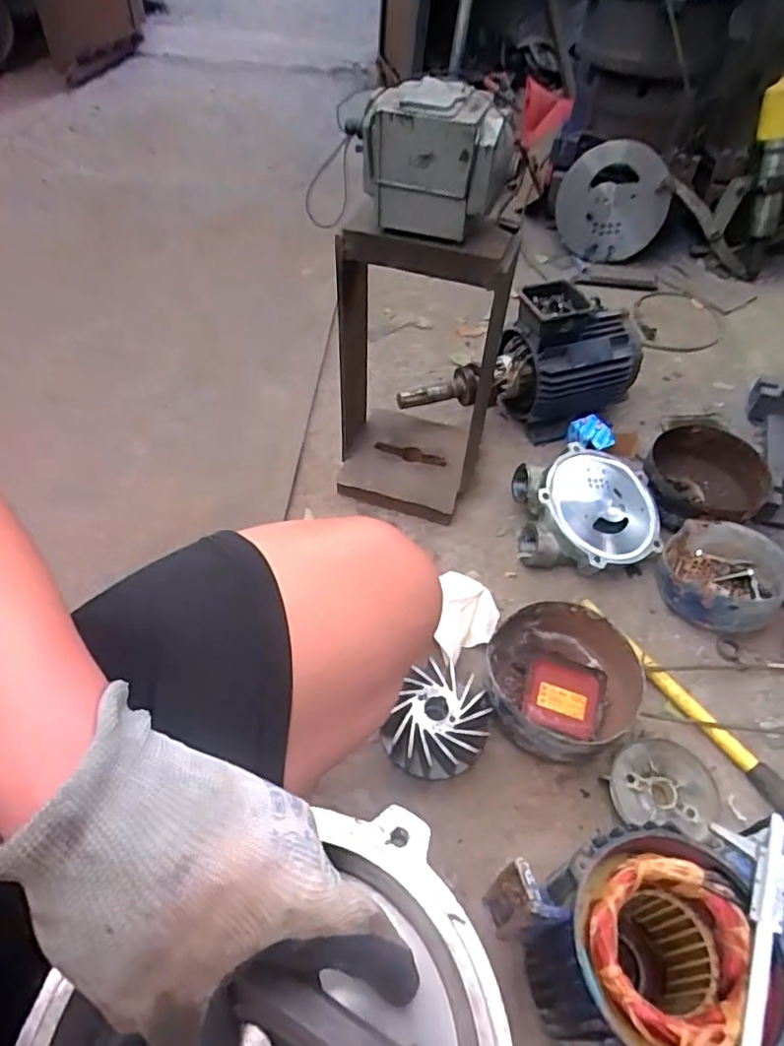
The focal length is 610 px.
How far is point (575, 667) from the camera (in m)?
0.76
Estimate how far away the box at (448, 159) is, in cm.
68.3
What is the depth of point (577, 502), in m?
0.91
